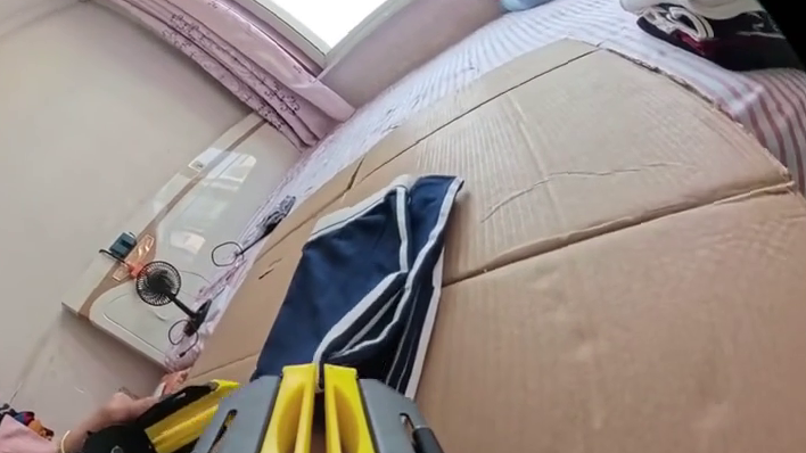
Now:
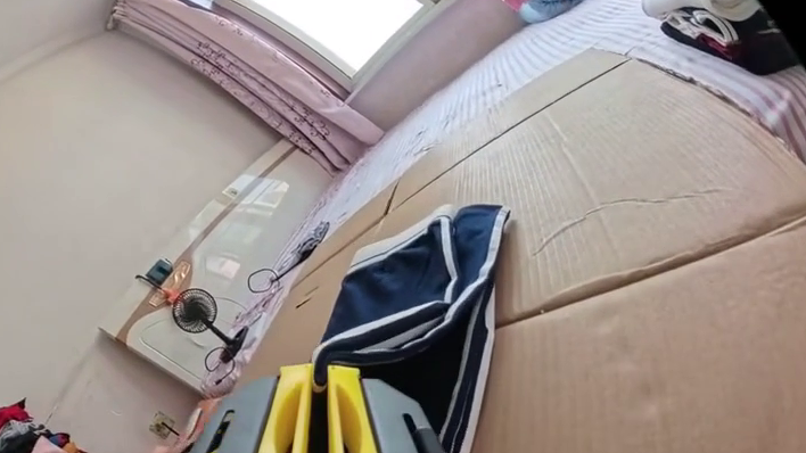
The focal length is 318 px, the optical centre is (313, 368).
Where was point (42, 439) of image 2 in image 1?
[7, 418]
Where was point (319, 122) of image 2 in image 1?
[289, 97]
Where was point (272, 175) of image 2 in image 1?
[239, 149]
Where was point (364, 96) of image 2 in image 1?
[337, 73]
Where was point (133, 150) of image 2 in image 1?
[100, 123]
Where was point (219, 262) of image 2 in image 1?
[183, 236]
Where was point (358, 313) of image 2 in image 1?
[315, 278]
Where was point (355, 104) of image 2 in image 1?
[327, 80]
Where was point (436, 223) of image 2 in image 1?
[393, 192]
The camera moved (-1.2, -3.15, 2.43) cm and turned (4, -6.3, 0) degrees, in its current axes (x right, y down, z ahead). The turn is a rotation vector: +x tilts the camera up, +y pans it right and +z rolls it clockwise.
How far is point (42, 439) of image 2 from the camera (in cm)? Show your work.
Match in image 1: (7, 418)
Lens distortion: too large to triangulate
Estimated depth ≈ 127.9 cm
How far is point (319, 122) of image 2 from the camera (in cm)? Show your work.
Match in image 1: (289, 97)
Lens distortion: too large to triangulate
Estimated depth ≈ 281.3 cm
